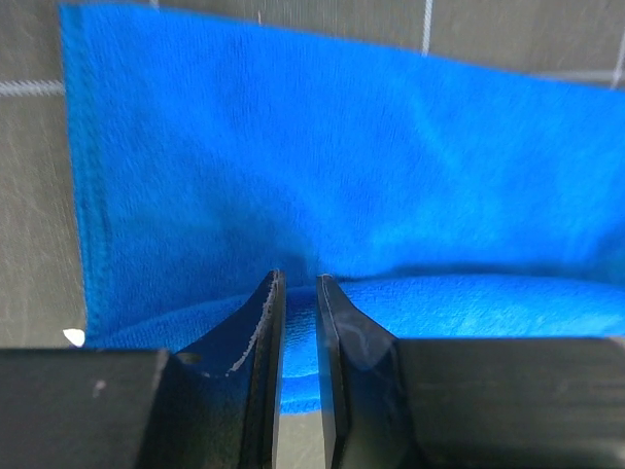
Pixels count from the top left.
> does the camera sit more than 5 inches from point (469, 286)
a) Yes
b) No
a)
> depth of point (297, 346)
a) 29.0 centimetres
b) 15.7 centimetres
b)
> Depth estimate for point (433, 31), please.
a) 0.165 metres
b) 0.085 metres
a)
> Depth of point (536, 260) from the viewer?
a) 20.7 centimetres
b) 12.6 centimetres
a)
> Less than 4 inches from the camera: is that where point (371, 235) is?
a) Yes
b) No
b)
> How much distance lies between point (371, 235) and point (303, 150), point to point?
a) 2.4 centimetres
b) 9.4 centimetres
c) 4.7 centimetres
c)
